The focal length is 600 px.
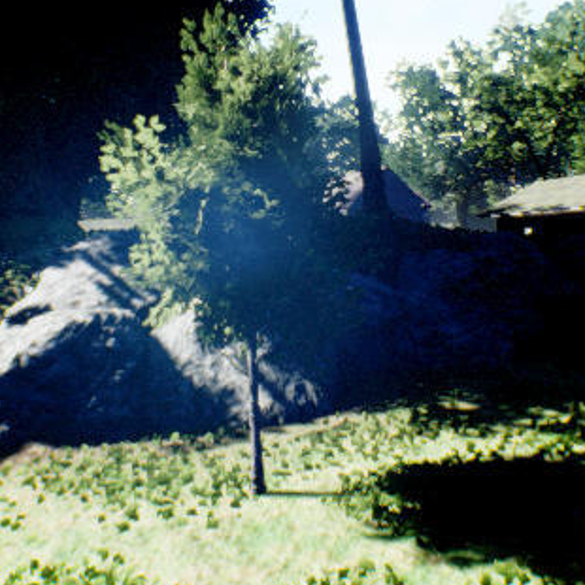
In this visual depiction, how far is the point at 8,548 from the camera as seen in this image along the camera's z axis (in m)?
5.97

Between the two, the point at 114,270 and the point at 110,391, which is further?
the point at 114,270

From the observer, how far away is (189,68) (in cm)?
620

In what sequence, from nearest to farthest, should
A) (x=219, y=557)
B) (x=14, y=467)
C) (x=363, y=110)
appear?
(x=219, y=557)
(x=14, y=467)
(x=363, y=110)

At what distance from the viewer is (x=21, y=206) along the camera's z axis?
23403 mm

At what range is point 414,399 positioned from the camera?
395 inches

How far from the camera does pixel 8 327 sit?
10.1 m

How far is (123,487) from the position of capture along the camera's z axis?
713cm

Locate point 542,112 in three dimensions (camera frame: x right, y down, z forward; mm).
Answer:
(25042, -18114, 58224)

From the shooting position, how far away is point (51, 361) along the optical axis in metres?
9.00

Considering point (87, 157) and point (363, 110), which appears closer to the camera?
point (363, 110)

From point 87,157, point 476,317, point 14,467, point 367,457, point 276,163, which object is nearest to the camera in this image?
point 276,163

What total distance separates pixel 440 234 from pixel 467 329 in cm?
538

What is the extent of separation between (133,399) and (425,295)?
6147 mm

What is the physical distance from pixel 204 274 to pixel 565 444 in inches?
185

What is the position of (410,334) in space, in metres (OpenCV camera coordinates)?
(2.25, 0.71, 11.95)

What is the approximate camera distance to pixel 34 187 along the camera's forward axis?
23.8 m

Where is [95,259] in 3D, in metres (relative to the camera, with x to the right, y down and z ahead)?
(-3.52, -0.65, 10.84)

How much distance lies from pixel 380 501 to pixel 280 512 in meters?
0.98

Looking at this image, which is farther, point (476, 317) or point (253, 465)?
point (476, 317)

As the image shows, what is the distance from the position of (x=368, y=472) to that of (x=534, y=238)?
22.5 metres

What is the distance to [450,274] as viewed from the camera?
43.5 feet

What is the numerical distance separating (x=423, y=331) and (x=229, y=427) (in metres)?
4.59
